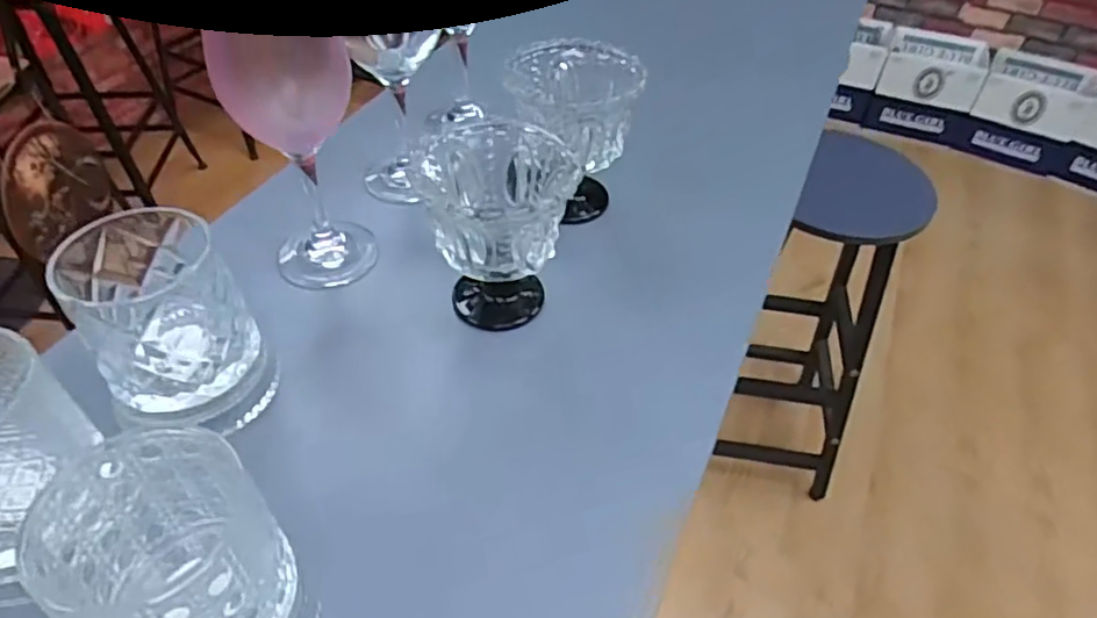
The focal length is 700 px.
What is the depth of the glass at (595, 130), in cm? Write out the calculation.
Endpoints: (574, 37), (574, 224)
Actual size: about 13.8 cm
Size in pixels = 224 - 37 = 187 px
Distance from the camera = focal length * actual size / size in pixels = 700 * 13.8 / 187 = 51.7 cm
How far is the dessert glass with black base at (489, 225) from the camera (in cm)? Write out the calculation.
Endpoints: (499, 118), (499, 332)
Actual size: about 13.6 cm
Size in pixels = 332 - 118 = 214 px
Distance from the camera = focal length * actual size / size in pixels = 700 * 13.6 / 214 = 44.5 cm
